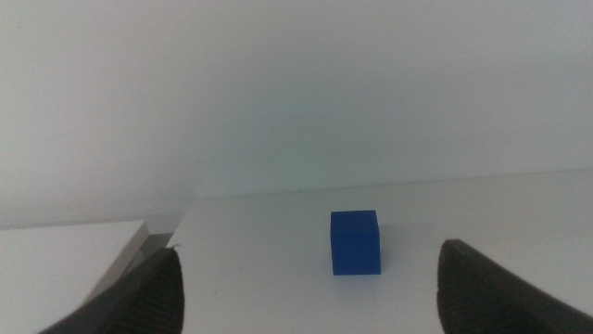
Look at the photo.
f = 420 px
In which direction and by how much should the end effector translate sideways to align with the blue cube, in millimeters? Just the number. Positive means left.
-58
How far in the gripper's pointing direction does the blue cube lie beyond the fingertips, in millimeters? Just the number.
289
